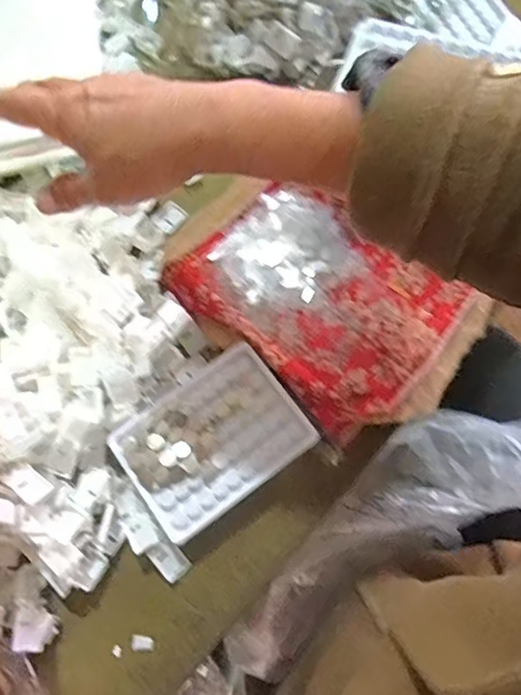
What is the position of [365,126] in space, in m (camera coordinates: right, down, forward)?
(0.047, -0.099, 0.249)

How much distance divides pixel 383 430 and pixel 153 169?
0.824 ft

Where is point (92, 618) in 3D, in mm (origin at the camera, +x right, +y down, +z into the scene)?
(-120, 195, 389)

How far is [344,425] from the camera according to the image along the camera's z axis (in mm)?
416

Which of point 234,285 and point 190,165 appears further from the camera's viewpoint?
point 234,285

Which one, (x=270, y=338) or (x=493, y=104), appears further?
(x=270, y=338)

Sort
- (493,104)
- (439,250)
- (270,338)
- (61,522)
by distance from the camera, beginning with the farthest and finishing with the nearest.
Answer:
(270,338) > (61,522) > (439,250) > (493,104)

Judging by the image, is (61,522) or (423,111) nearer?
(423,111)

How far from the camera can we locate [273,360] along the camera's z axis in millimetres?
426

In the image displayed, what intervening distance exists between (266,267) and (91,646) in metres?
0.310

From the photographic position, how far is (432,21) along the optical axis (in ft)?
1.758

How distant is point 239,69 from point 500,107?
0.321 m

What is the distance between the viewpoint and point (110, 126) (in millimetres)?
281

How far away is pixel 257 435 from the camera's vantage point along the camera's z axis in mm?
408

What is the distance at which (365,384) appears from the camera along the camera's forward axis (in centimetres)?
42.3

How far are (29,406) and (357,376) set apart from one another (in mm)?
243

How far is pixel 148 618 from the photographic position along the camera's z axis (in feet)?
1.277

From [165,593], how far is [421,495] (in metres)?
0.208

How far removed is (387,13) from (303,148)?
34.6cm

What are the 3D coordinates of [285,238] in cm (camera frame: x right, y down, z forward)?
(2.1, -9.0, 45.7)

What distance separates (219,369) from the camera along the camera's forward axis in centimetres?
42.5

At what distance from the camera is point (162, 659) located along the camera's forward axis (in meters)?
0.383

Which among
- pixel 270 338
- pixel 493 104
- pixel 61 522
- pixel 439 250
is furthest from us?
pixel 270 338
